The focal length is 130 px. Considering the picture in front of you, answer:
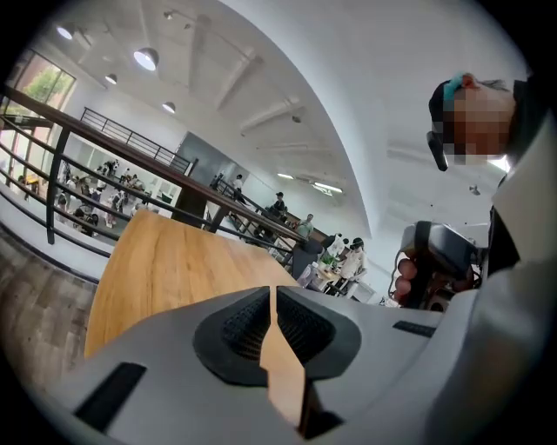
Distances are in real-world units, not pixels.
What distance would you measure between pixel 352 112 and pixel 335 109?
1.309 ft

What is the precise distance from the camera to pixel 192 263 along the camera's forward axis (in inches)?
17.83

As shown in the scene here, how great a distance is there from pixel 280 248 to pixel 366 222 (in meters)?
2.68

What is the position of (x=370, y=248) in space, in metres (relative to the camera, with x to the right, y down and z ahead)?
(3.228, 0.887, 3.912)

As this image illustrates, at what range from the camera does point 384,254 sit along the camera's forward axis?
141.05 inches

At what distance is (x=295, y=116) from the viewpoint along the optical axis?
2.11 metres

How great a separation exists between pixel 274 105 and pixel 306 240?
365.6 centimetres

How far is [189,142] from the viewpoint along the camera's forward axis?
179.42 inches

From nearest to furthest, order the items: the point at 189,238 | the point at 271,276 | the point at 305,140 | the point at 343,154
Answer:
the point at 189,238 < the point at 271,276 < the point at 343,154 < the point at 305,140

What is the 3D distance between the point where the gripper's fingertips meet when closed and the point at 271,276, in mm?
702

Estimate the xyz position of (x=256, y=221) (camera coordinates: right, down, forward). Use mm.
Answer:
(-169, -10, 1110)

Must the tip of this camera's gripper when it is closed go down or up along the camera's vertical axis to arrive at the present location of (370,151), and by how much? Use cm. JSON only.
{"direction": "up", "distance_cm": 117.2}

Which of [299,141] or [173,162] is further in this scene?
[173,162]

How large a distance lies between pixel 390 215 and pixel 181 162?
8538mm

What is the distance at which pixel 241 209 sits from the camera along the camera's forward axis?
0.98 metres

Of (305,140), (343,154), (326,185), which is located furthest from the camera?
(326,185)

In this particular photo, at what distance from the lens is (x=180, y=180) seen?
2.191ft

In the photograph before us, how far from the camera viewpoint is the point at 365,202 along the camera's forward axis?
7.188 ft

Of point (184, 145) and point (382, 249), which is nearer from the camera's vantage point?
point (382, 249)

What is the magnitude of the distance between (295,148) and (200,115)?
4.19 metres

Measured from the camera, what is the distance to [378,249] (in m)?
3.75

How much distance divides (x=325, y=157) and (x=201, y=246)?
4.07 metres

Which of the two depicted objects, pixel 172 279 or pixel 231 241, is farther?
pixel 231 241

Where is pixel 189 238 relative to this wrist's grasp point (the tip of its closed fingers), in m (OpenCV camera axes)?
(-0.441, 0.028, 0.476)

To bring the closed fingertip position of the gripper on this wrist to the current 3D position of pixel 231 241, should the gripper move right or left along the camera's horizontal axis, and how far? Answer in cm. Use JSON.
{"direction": "left", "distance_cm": 32.1}

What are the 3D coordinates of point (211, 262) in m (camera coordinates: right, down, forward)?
(-0.290, 0.177, 0.539)

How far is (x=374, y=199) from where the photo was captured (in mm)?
2504
